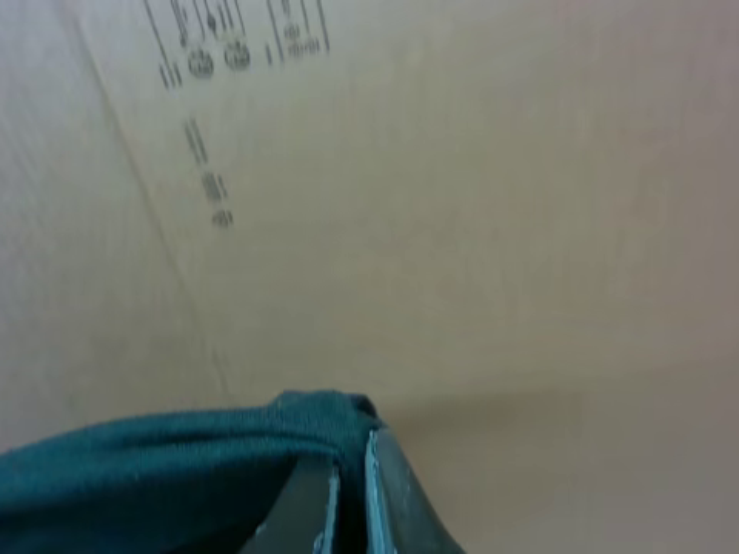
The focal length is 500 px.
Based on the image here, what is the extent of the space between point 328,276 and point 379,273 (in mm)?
38

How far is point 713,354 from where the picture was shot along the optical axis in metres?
0.399

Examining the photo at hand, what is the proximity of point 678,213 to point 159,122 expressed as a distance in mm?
357

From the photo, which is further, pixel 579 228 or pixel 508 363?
pixel 508 363

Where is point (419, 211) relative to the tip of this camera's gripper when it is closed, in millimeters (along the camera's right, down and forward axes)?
(38, -80, 256)

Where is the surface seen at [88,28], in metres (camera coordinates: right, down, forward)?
(-0.174, -0.154, 0.300)

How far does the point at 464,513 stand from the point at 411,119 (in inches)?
15.03

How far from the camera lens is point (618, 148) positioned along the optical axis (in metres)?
0.329

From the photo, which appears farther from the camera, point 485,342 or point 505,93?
point 485,342

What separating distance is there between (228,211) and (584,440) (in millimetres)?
359

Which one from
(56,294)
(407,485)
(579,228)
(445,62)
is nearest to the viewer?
(407,485)

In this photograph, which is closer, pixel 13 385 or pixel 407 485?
pixel 407 485

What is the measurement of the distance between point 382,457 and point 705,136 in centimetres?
34.7

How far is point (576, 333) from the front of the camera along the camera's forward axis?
393 millimetres

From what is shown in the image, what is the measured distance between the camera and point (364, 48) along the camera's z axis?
1.005 feet

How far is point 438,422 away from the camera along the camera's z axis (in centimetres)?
44.0

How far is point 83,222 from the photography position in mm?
356

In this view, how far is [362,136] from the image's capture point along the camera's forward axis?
32.9 cm

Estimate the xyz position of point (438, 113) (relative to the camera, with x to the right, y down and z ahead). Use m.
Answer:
(0.044, -0.106, 0.322)

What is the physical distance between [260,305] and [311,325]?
0.043 meters

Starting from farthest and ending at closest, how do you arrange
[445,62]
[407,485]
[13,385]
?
[13,385] → [445,62] → [407,485]

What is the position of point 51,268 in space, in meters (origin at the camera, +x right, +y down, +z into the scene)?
(-0.244, -0.007, 0.373)

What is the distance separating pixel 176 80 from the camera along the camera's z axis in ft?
1.030

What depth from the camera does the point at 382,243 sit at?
36.3 centimetres

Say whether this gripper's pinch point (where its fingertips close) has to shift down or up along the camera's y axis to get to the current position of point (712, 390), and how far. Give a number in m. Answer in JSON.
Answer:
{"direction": "down", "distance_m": 0.058}

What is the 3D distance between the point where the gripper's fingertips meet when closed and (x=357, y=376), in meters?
0.328

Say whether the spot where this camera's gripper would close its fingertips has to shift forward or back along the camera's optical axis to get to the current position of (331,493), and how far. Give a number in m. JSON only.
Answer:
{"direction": "back", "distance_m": 0.027}
